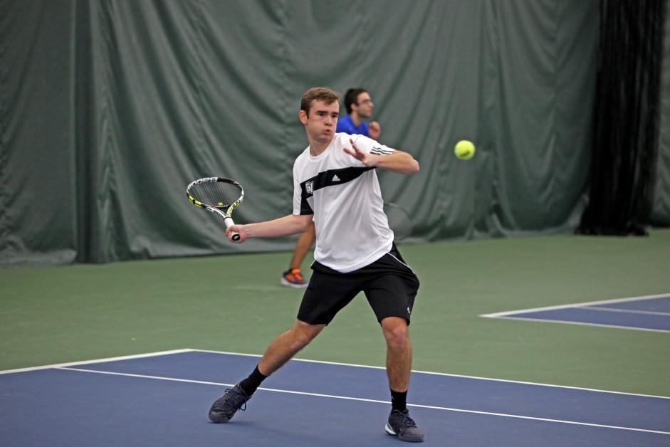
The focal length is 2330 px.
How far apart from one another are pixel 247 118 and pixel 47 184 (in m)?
3.47

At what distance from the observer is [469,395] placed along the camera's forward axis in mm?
10441

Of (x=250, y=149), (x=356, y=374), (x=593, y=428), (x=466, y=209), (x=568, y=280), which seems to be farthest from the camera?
(x=466, y=209)

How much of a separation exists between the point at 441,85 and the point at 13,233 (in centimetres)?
847

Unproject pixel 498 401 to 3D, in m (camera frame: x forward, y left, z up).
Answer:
(10.16, -0.71, -0.78)

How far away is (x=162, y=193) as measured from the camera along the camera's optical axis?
22.6 metres

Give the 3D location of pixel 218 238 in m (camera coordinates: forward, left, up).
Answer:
(23.53, 1.18, -0.15)

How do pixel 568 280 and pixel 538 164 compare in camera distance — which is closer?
pixel 568 280

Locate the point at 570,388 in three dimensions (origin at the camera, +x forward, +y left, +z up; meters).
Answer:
(10.79, -1.09, -0.76)

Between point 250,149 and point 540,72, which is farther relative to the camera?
point 540,72

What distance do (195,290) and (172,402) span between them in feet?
26.6

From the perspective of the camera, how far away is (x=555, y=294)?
1809 centimetres

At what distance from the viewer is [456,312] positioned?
16000 millimetres

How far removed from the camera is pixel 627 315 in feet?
51.7

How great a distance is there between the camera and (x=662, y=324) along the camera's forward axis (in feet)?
49.2

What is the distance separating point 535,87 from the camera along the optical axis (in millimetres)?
30472

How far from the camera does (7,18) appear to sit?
805 inches

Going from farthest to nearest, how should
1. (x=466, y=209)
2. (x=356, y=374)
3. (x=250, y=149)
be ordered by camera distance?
(x=466, y=209) > (x=250, y=149) > (x=356, y=374)

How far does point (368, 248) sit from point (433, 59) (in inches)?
738

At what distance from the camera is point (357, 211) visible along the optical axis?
908 centimetres

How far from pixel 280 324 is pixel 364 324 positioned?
53 cm

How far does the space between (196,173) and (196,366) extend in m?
11.4

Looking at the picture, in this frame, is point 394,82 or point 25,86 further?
point 394,82
